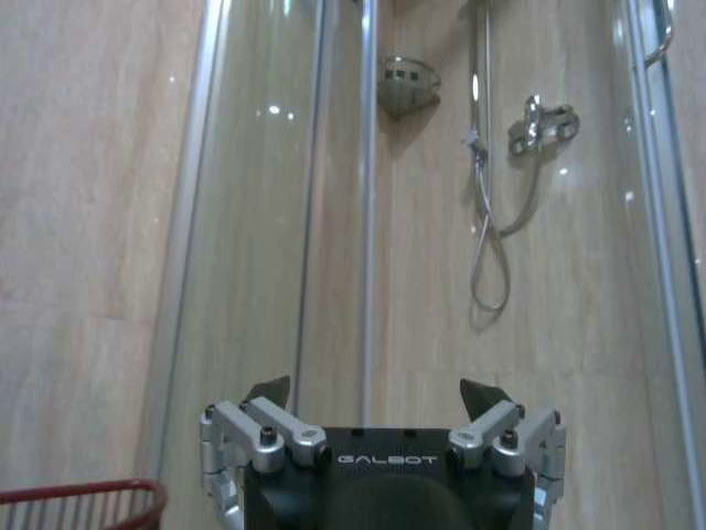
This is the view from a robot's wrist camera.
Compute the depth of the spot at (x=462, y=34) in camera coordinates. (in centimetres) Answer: about 144.9 cm
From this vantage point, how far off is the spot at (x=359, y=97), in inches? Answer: about 22.3 in
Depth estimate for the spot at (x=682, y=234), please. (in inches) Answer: about 24.0 in
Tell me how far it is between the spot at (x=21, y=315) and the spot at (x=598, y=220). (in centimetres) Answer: about 135.6 cm
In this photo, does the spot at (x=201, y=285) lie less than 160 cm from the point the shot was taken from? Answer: yes
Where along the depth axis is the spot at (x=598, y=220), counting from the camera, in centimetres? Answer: about 106.8 cm
